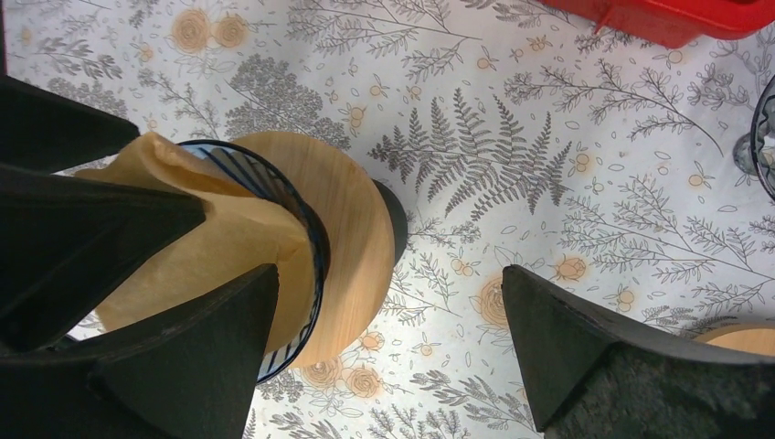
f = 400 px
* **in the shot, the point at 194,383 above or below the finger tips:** Below.
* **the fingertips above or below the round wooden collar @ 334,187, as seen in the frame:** Below.
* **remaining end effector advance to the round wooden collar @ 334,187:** 5 centimetres.
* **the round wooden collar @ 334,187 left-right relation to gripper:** Left.
